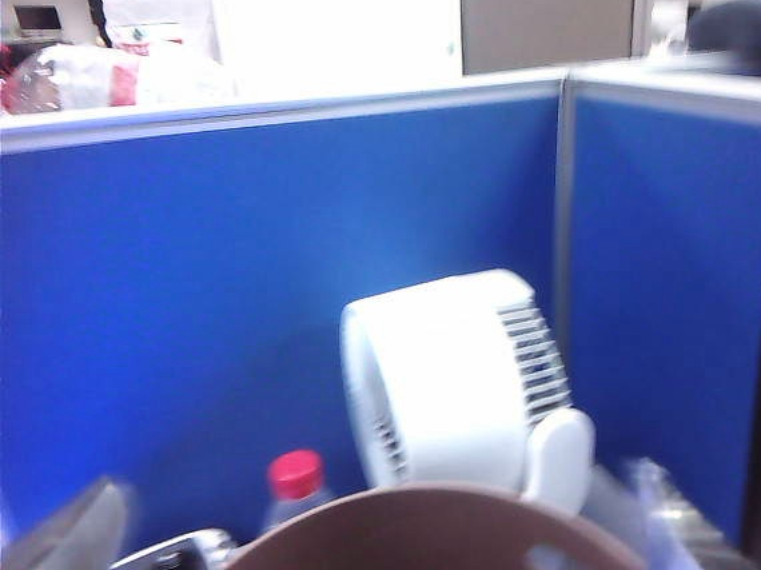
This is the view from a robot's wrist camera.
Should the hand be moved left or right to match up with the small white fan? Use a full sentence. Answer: With the gripper as reference, the small white fan sits to the right.
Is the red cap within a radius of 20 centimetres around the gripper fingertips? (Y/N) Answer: N.
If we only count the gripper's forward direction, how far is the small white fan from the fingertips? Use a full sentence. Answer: The along-axis distance from the fingertips to the small white fan works out to 27.4 centimetres.
